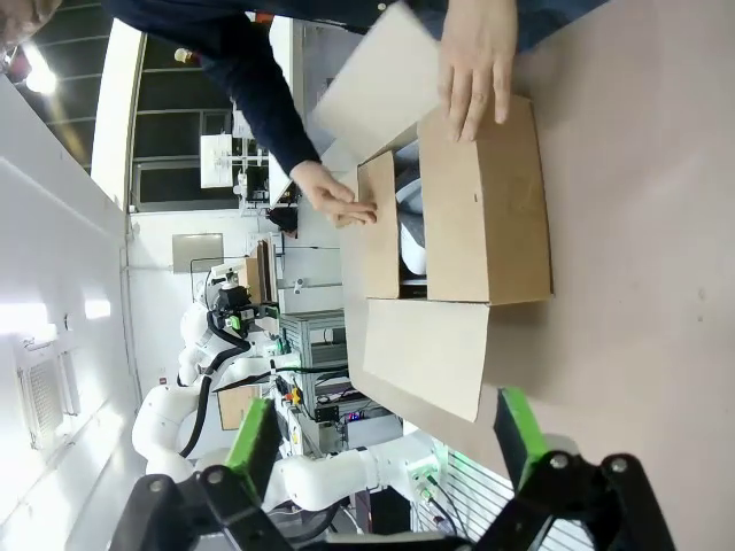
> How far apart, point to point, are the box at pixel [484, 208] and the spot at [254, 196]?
About 4543 millimetres
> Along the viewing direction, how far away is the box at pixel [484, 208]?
About 416 millimetres
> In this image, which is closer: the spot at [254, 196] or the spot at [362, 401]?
The spot at [362, 401]
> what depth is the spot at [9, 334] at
About 1941 millimetres
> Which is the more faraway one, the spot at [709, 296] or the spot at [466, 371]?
The spot at [466, 371]
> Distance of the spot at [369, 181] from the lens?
About 681 millimetres
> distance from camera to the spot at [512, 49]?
About 342 millimetres
